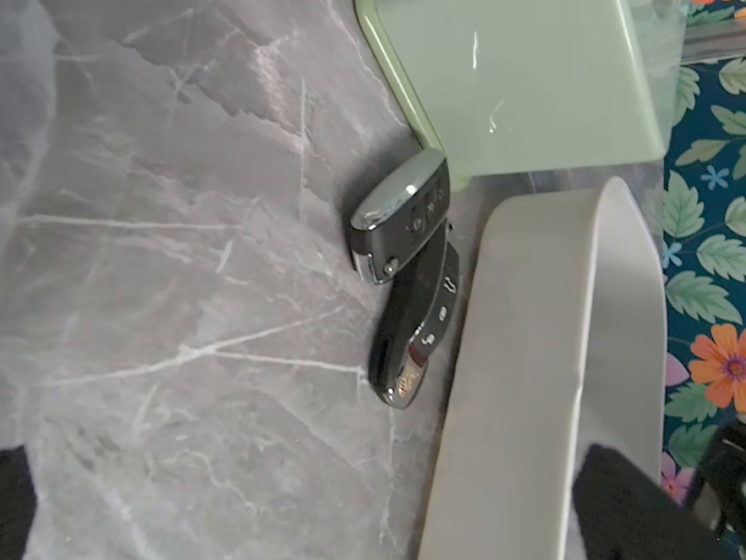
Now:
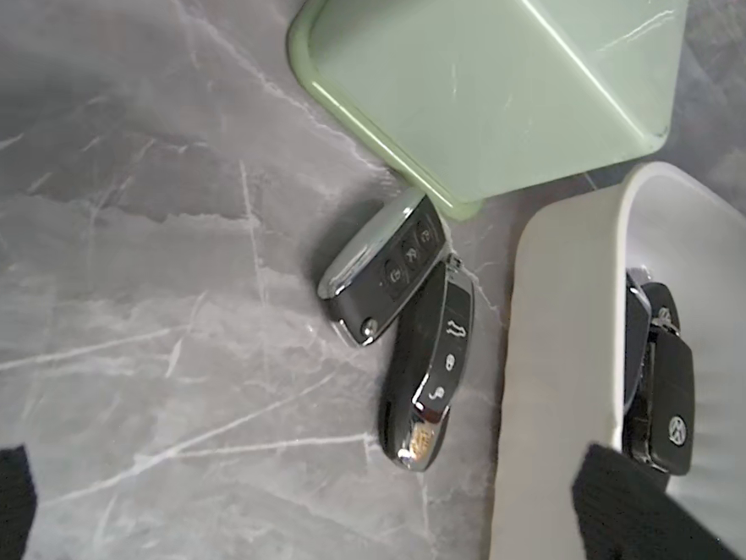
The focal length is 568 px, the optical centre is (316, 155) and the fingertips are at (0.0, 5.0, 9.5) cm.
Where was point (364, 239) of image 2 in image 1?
[398, 183]
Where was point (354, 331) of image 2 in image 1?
[377, 266]
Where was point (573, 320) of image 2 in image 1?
[541, 301]
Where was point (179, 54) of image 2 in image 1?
out of view
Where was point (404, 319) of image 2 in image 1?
[409, 267]
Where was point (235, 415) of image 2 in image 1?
[266, 325]
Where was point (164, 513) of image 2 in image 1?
[196, 409]
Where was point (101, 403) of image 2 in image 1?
[158, 284]
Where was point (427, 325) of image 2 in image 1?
[428, 276]
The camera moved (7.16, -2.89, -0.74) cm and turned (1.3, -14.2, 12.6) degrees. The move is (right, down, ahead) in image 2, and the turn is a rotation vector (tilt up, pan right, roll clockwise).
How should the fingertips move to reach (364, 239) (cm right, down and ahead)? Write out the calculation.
In image 1: (398, 183)
Lens distortion: small
Without the rotation = (398, 183) rotated by (-1.3, 14.2, -12.6) degrees = (555, 162)
Parallax in x = 555 - 364 = 191 px
Pixels from centre = 555 - 316 = 239 px
Depth = (focal length * move right - pixels from centre * move ahead) / parallax = (568 * 7.16 - 239 * (-0.74)) / 191 = (4066.88 - (-176.86)) / 191 = 4243.74 / 191 = 22.2 cm
Right of the camera: about 1.9 cm
Down from the camera: about 3.1 cm
Offset = (right, down, depth) - fingertips = (1.9, 3.1, 22.2) - (0.0, 5.0, 9.5) = (1.9, -1.9, 12.7) cm
Between the fingers? no
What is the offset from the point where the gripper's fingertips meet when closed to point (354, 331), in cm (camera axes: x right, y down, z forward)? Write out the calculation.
In image 1: (377, 266)
Lens distortion: small
Without the rotation = (377, 266) rotated by (-1.3, 14.2, -12.6) degrees = (553, 254)
Parallax in x = 553 - 354 = 199 px
Pixels from centre = 553 - 316 = 237 px
Depth = (focal length * move right - pixels from centre * move ahead) / parallax = (568 * 7.16 - 237 * (-0.74)) / 199 = (4066.88 - (-175.38)) / 199 = 4242.26 / 199 = 21.3 cm
Right of the camera: about 1.4 cm
Down from the camera: about 6.2 cm
Offset = (right, down, depth) - fingertips = (1.4, 6.2, 21.3) - (0.0, 5.0, 9.5) = (1.4, 1.2, 11.8) cm
Between the fingers? no
